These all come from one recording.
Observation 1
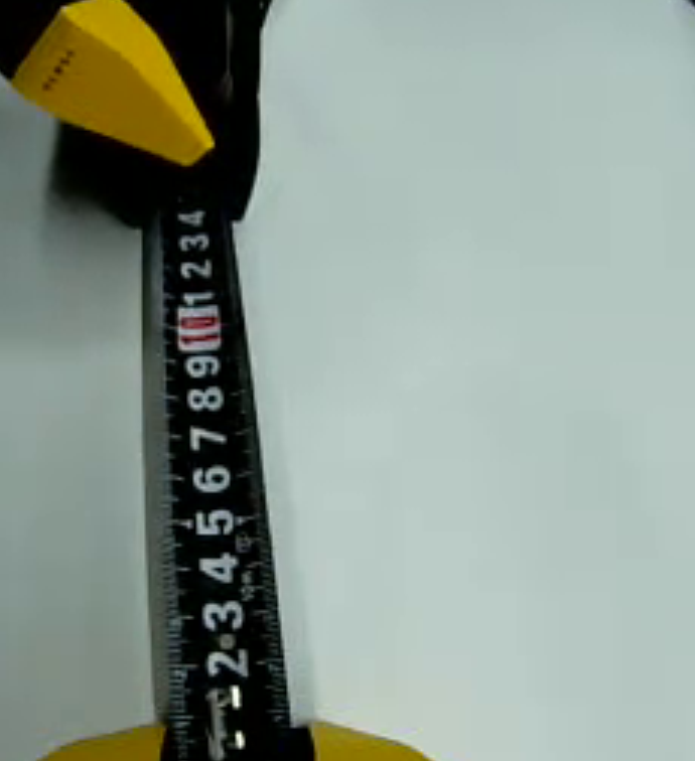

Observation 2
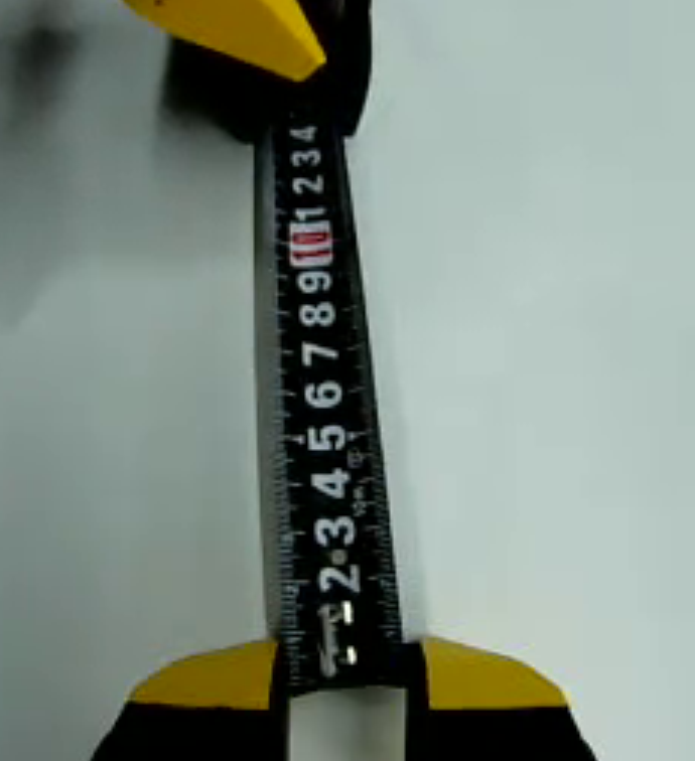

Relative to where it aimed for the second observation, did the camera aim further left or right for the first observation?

Right

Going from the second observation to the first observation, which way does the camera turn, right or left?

Right

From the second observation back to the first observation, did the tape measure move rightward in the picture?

No

